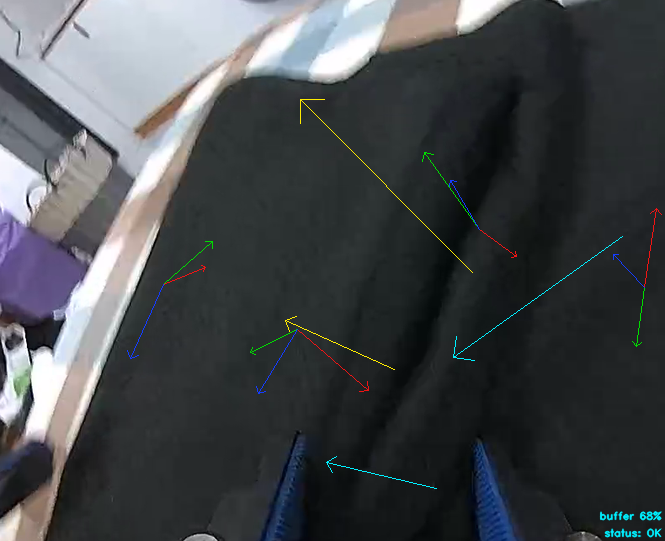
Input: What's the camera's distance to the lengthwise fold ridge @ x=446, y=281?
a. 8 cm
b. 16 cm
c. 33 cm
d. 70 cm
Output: b
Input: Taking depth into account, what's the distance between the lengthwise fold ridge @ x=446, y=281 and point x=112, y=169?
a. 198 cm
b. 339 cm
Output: a
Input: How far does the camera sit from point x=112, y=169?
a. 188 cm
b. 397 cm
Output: a
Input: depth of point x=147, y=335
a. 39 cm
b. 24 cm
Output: b
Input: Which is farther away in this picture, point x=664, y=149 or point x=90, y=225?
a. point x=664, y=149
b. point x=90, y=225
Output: b
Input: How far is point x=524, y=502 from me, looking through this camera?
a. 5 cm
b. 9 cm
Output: b
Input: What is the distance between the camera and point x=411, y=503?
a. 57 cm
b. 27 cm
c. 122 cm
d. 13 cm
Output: d
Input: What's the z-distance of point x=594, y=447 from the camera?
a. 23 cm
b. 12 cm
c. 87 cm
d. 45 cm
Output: b
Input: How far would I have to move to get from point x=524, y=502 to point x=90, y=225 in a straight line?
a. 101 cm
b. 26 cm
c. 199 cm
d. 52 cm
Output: c
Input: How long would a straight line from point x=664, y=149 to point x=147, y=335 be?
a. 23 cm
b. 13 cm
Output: a
